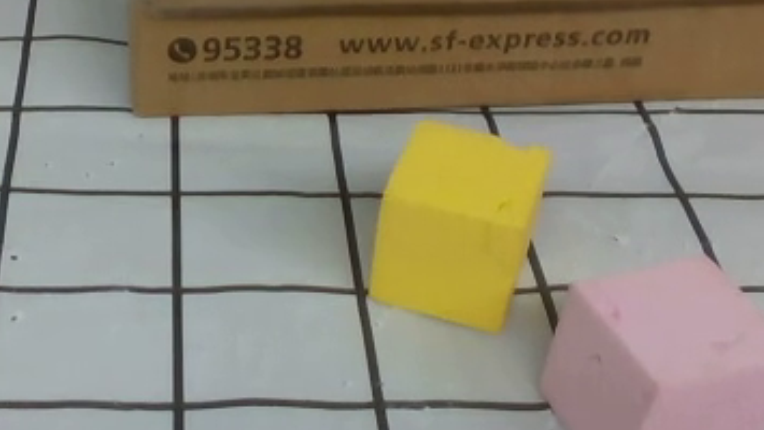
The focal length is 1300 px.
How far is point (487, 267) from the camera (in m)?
0.325
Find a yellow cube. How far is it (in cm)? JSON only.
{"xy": [463, 196], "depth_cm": 32.2}
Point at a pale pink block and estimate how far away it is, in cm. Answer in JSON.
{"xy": [670, 373], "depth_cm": 27.8}
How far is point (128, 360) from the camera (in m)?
0.327
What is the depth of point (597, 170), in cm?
39.0
